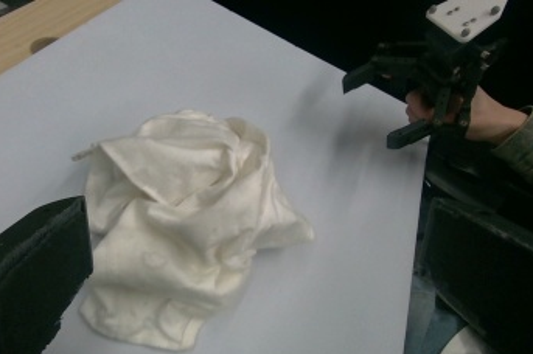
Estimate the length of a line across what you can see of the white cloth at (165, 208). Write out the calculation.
Real size ≈ 15.5 cm
Opposite edges: (130, 136), (216, 310)
Apparent size = √((216 − 130)² + (310 − 136)²) = 194 px
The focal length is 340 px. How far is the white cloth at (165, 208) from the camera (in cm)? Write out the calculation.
Distance from the camera = focal length × real size / apparent size = 340 × 15.5 / 194 = 27.2 cm
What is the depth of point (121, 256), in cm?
24.8
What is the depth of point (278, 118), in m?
0.453
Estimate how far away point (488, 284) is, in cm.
7.0
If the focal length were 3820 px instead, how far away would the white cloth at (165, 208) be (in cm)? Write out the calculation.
Distance from the camera = focal length × real size / apparent size = 3820 × 15.5 / 194 = 305.2 cm
